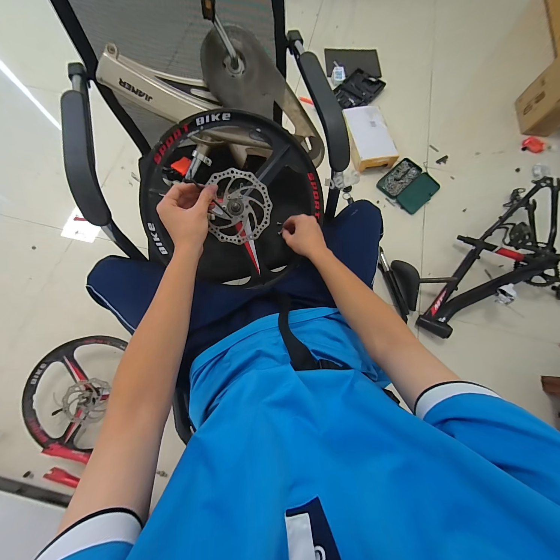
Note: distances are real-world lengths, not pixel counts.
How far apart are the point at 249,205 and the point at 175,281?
0.786 feet

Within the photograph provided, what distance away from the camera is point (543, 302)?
107.9 centimetres

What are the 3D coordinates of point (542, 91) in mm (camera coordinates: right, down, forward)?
(1314, -942, 1180)

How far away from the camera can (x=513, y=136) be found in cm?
131.9

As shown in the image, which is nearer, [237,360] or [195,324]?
[237,360]

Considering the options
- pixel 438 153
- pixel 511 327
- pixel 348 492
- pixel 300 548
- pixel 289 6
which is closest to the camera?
pixel 300 548

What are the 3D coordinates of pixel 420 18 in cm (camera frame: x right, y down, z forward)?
(94.1, -175.2, 157.8)

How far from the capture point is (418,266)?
1.08 meters

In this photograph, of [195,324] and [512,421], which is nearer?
[512,421]

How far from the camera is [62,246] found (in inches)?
44.68

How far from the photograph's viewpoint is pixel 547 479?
0.15 meters

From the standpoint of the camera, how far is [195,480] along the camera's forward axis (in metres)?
0.23

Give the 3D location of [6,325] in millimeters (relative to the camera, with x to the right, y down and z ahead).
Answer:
(-1100, 185, 950)

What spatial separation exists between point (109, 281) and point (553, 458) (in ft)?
2.31

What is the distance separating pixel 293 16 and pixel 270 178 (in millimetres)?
1755

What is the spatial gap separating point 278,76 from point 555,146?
5.267ft

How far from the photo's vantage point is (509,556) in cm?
13.8

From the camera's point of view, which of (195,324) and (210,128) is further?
(210,128)

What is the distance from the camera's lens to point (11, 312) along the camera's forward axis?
963mm

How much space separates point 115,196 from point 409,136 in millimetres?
1579

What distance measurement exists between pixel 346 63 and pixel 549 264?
1481 mm

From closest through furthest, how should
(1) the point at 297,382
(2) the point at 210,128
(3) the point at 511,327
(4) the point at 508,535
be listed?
(4) the point at 508,535 < (1) the point at 297,382 < (2) the point at 210,128 < (3) the point at 511,327

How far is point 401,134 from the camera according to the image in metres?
1.28
